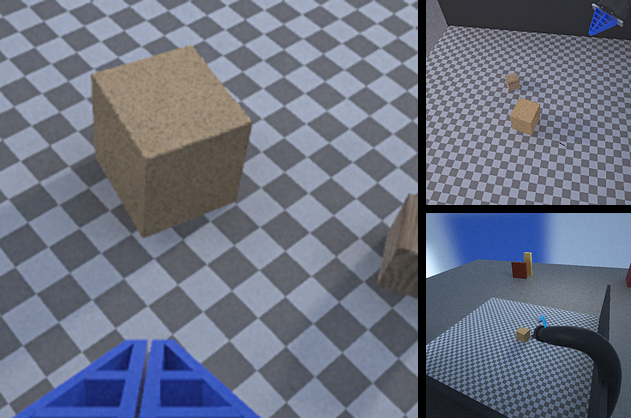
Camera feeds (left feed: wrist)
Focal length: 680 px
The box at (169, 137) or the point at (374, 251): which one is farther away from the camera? the point at (374, 251)
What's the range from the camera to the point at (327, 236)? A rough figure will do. 18 inches.
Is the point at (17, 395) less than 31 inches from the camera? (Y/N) Y
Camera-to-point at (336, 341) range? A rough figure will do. The depth is 16 inches.
